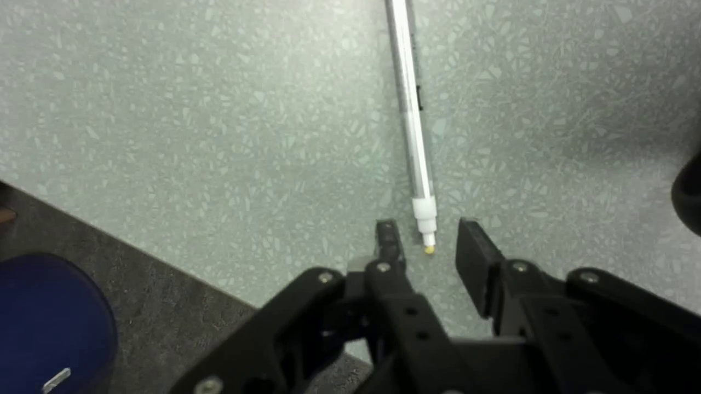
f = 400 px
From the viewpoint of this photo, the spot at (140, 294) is 47.2 inches away.
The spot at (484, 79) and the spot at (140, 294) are 50.3 inches apart.
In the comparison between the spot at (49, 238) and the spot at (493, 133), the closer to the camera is the spot at (493, 133).
